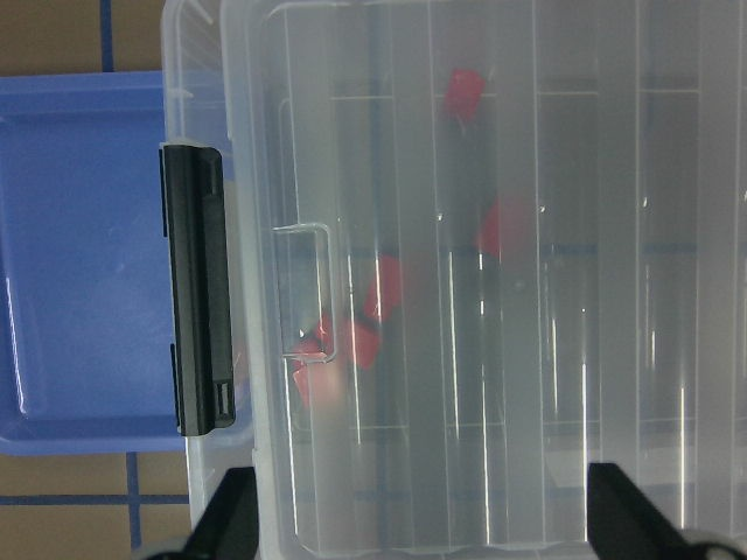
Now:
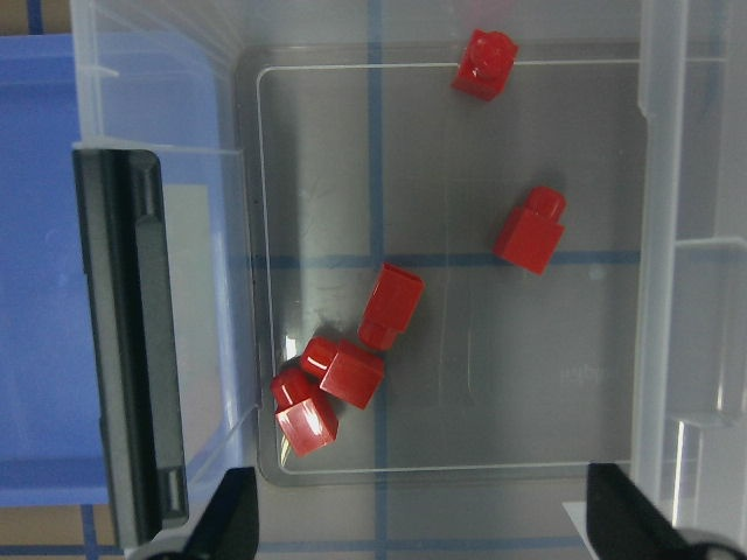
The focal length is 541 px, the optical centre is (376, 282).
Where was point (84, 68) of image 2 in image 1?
[172, 90]
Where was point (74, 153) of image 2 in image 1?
[161, 149]
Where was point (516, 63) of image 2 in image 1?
[485, 95]
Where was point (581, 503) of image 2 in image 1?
[550, 457]
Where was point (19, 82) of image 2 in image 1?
[96, 109]
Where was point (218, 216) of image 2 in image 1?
[253, 210]
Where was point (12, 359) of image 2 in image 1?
[76, 333]
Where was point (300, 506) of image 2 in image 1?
[312, 461]
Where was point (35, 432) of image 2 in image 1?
[92, 395]
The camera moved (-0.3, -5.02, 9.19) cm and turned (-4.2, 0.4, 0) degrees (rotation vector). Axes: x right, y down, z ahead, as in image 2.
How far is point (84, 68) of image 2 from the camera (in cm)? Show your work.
Match in image 1: (172, 90)
Lens distortion: small
With the camera's turn undone = (172, 90) rotated by (4.2, -0.4, 0) degrees = (162, 43)
Disparity in x = 162 − 84 = 78 px
Pixels from centre = 162 − 376 = -214 px
Depth = (focal length × move right − pixels from centre × move ahead) ÷ disparity = (541 × (-0.3) − (-214) × 9.19) ÷ 78 = (-162.3 − (-1966.66)) ÷ 78 = 1804.36 ÷ 78 = 23.1 cm
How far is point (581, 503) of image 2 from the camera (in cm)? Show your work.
Match in image 1: (550, 457)
Lens distortion: small
With the camera's turn undone = (550, 457) rotated by (4.2, -0.4, 0) degrees = (542, 414)
Disparity in y = 414 − 503 = -89 px
Pixels from centre = 414 − 282 = 132 px
Depth = (focal length × move down − pixels from centre × move ahead) ÷ disparity = (541 × (-5.02) − 132 × 9.19) ÷ (-89) = (-2715.82 − 1213.08) ÷ (-89) = -3928.9 ÷ (-89) = 44.1 cm
